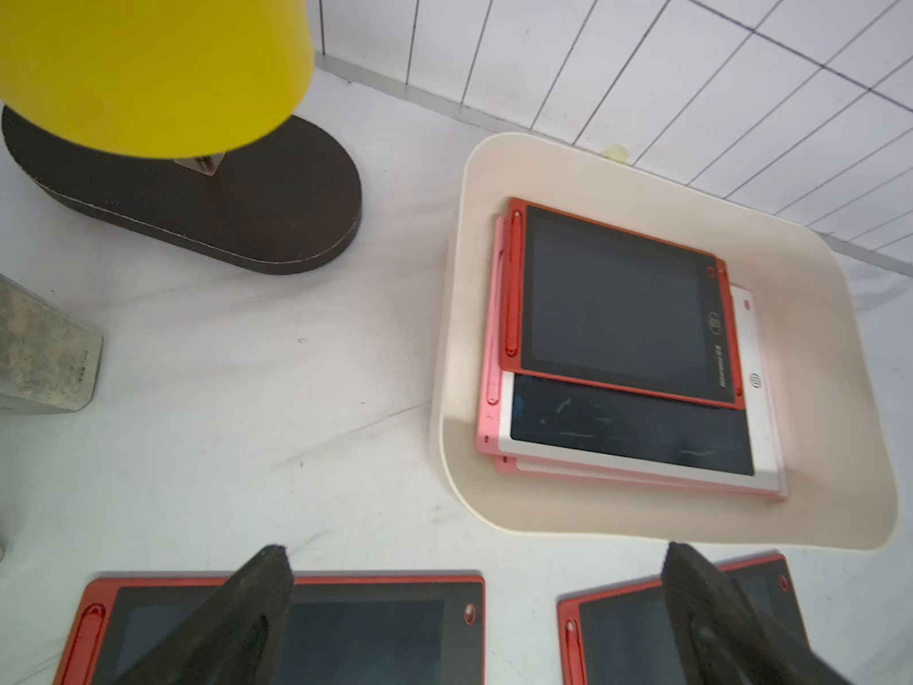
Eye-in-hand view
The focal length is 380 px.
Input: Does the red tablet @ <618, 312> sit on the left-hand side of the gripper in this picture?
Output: No
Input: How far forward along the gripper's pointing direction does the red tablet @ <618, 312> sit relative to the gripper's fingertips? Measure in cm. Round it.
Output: Estimated 24 centimeters.
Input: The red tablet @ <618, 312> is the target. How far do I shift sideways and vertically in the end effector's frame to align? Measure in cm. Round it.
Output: Shift 13 centimeters to the right and 4 centimeters down.
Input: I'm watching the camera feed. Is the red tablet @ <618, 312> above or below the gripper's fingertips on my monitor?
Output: In the shot, the red tablet @ <618, 312> is above the gripper's fingertips.
